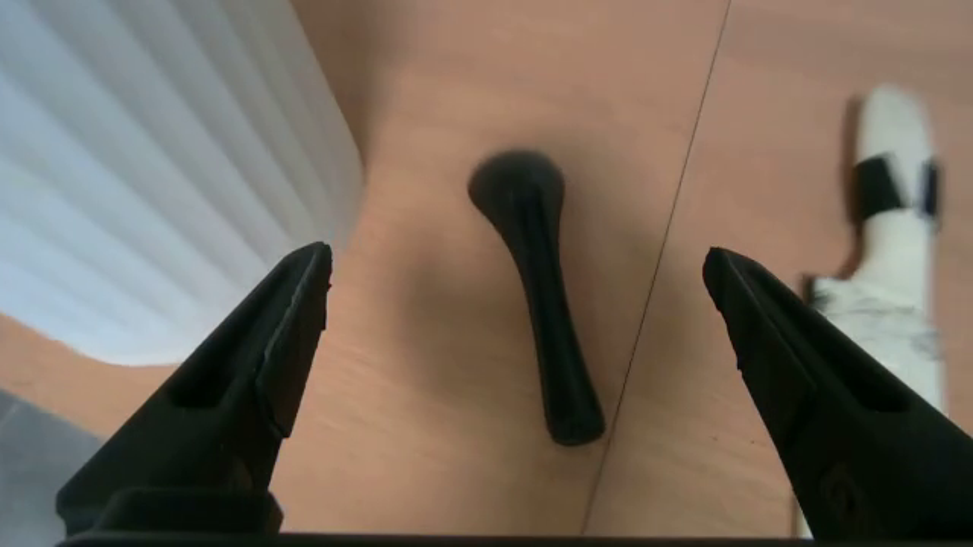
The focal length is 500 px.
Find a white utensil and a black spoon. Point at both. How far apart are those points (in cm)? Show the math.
White utensil: at (897, 289), depth: about 19.8 cm
Black spoon: at (540, 319), depth: about 19.9 cm
Offset in the image plane: about 14.4 cm
Depth offset = 19.9 - 19.8 = 0.1 cm
Distance = sqrt(offset in the image plane^2 + depth offset^2) = sqrt(14.4^2 + 0.1^2) = 14.4 cm
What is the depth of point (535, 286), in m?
0.204
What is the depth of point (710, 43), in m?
0.299
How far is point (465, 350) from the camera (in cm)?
20.1
